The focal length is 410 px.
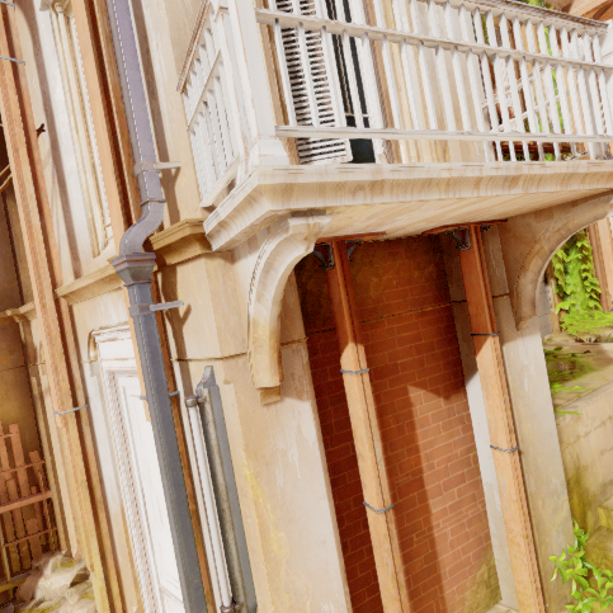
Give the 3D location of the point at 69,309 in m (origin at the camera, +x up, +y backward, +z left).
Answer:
(-0.03, -5.10, 3.04)

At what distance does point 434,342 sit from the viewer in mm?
4161

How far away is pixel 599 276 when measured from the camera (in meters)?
10.3

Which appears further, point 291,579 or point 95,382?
point 95,382

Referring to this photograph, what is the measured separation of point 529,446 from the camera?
4.12 meters

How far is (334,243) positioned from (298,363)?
951 millimetres

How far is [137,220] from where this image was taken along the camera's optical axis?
315 centimetres

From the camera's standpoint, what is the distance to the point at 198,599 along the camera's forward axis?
9.45 ft

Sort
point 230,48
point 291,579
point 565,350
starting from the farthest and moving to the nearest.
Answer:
1. point 565,350
2. point 291,579
3. point 230,48

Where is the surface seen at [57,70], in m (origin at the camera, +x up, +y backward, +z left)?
(2.98, -5.01, 3.14)

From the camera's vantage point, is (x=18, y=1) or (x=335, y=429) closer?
(x=335, y=429)

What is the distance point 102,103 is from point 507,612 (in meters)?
6.07

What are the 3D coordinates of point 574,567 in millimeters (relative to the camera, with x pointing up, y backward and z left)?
(-2704, -4312, -2766)

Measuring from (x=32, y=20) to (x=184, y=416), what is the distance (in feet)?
18.7

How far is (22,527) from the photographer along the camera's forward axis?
6460 millimetres

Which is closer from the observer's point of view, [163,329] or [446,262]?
[163,329]

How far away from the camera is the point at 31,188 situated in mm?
4793

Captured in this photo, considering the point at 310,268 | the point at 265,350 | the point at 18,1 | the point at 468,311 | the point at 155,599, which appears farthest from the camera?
the point at 18,1

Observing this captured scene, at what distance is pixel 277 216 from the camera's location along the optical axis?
6.54 ft

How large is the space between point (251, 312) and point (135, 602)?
15.2 ft

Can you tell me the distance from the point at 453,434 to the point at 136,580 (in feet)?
13.9

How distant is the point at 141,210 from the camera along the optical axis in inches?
125

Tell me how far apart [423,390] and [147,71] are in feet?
12.2
